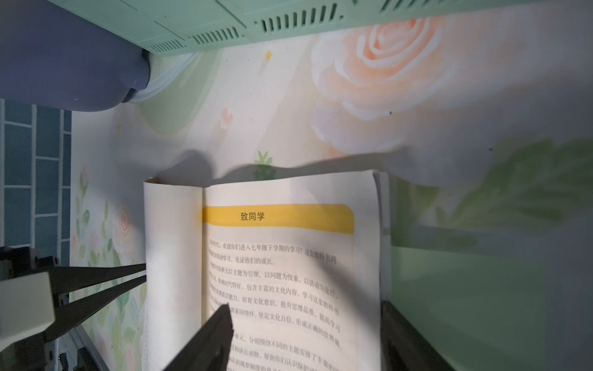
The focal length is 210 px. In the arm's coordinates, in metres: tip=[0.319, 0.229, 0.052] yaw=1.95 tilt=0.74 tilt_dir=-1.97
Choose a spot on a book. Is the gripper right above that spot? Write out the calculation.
Book: at (279, 248)
Going straight down, the gripper lands at: (332, 281)
Error right in the picture ≈ -0.037 m
Error up in the picture ≈ 0.015 m
Picture right, in the arm's axes = (cos(yaw), sin(yaw)) = (cos(1.95), sin(1.95)) = (-0.370, 0.929)
Picture up, in the arm's axes = (-sin(yaw), cos(yaw)) = (-0.929, -0.370)
Move = error right × picture right + error up × picture up = -0.037 × (-0.370, 0.929) + 0.015 × (-0.929, -0.370) = (0.000, -0.040) m
Target = tip + move = (0.319, 0.229) + (0.000, -0.040) = (0.319, 0.189) m
Length of the move = √(0.000² + (-0.040)²) = 0.040 m
Lined up (within 0.02 m)? 0.040 ≥ 0.02, so no
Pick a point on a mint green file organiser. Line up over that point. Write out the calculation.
Mint green file organiser: at (171, 27)
Going straight down, the gripper lands at: (332, 281)
Error right in the picture ≈ -0.121 m
Error up in the picture ≈ 0.172 m
Picture right, in the arm's axes = (cos(yaw), sin(yaw)) = (cos(1.95), sin(1.95)) = (-0.370, 0.929)
Picture up, in the arm's axes = (-sin(yaw), cos(yaw)) = (-0.929, -0.370)
Move = error right × picture right + error up × picture up = -0.121 × (-0.370, 0.929) + 0.172 × (-0.929, -0.370) = (-0.115, -0.176) m
Target = tip + move = (0.319, 0.229) + (-0.115, -0.176) = (0.204, 0.053) m
Length of the move = √((-0.115)² + (-0.176)²) = 0.210 m
Lined up before the move (within 0.02 m)? 0.210 ≥ 0.02, so no
